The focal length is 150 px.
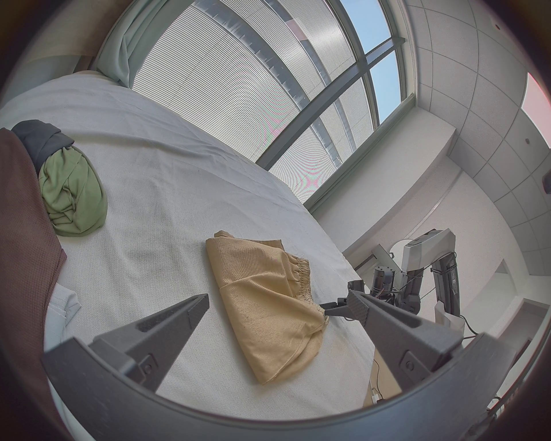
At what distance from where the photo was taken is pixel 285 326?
203 mm

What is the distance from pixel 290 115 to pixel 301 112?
5.03 inches

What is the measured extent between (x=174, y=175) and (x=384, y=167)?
2.324 m

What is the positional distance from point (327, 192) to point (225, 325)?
214.4 cm

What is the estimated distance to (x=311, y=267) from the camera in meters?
0.487

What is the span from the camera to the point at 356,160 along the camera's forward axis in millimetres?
1816

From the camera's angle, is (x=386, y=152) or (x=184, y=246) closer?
(x=184, y=246)

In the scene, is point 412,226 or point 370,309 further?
point 412,226

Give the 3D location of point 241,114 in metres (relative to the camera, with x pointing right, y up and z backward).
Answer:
(-0.268, 0.854, -1.015)

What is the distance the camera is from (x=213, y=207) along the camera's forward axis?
0.343m

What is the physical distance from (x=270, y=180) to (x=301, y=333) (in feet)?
3.526

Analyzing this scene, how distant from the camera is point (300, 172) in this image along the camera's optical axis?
1729mm

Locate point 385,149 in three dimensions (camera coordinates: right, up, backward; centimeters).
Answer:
(157.4, 102.0, -169.7)

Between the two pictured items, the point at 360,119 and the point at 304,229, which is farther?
the point at 360,119

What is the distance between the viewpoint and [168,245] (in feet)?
0.629

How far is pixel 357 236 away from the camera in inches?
72.48

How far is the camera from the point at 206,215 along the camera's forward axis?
0.996 feet

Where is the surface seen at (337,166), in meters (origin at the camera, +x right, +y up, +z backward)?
(0.885, 0.779, -1.938)

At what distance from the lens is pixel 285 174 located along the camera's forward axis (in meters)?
1.656

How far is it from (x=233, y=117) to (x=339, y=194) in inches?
65.84

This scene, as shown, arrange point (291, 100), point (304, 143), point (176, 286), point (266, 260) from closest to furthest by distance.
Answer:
point (176, 286) < point (266, 260) < point (291, 100) < point (304, 143)

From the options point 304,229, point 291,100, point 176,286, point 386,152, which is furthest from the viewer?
point 386,152

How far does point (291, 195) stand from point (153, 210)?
1.224 m
